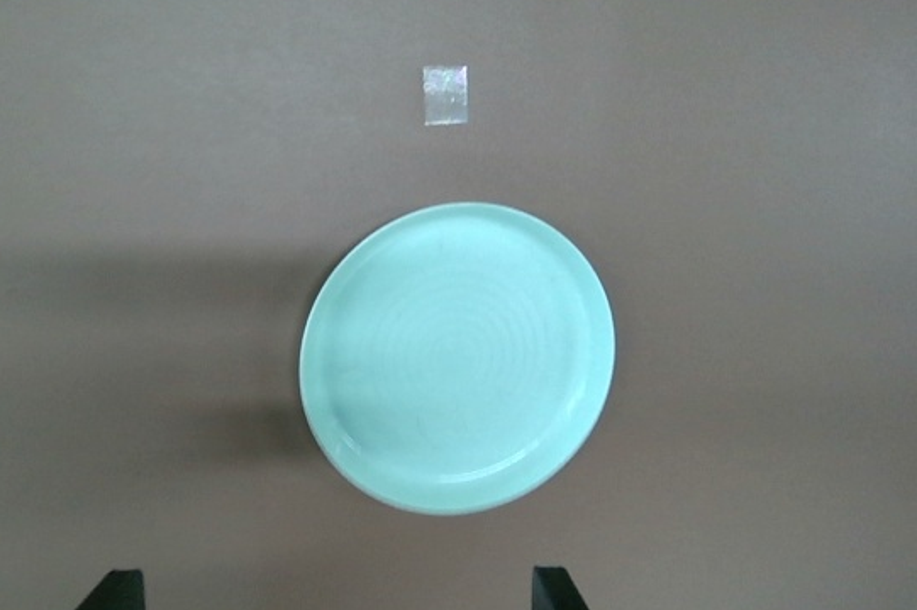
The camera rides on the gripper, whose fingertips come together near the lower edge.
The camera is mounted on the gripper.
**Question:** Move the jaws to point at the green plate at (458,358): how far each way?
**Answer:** right 2.2 inches, then up 1.1 inches

